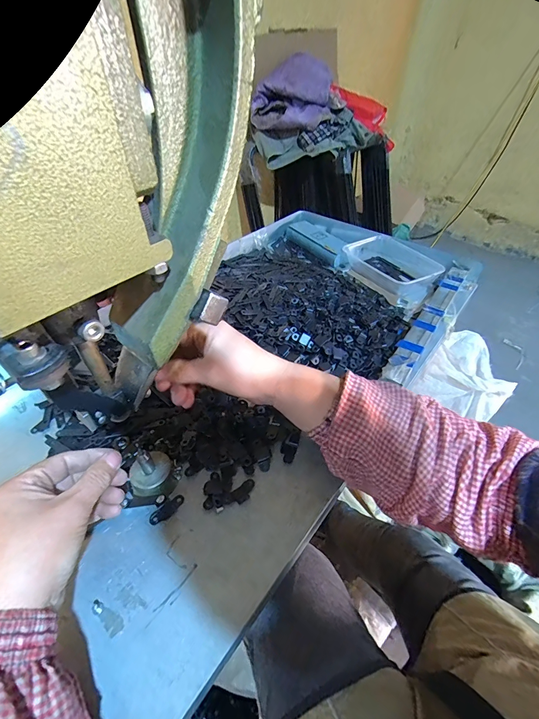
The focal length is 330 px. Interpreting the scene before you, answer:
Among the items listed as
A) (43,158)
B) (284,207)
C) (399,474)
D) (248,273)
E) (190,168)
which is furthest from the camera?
(284,207)

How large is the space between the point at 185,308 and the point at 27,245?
0.093m

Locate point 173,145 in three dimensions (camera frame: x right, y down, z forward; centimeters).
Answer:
(-5.5, -12.1, 18.9)

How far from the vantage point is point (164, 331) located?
21.8 cm

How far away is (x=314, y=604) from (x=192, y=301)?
410 mm

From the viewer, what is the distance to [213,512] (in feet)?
1.019

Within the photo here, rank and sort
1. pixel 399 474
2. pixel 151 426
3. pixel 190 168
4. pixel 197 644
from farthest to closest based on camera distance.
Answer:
pixel 151 426 → pixel 399 474 → pixel 197 644 → pixel 190 168

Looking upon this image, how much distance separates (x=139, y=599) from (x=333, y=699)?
25.1cm

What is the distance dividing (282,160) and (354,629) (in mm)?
1419

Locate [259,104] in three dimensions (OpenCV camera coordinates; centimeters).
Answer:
(-3.9, -96.2, 125.5)

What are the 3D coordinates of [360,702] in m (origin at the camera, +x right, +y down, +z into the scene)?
(0.095, 0.357, 0.346)

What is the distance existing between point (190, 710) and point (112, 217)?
309 millimetres

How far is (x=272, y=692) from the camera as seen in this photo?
1.247ft

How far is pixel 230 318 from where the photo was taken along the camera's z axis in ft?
1.611

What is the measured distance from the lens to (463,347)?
1.108 m

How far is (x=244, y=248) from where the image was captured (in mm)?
662

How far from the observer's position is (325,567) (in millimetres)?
472

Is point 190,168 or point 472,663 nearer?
point 190,168

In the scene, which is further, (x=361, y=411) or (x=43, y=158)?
(x=361, y=411)

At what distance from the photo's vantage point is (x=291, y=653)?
0.373 m

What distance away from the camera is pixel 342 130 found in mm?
1259

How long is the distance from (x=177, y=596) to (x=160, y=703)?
0.195 ft

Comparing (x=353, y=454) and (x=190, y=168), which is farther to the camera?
(x=353, y=454)
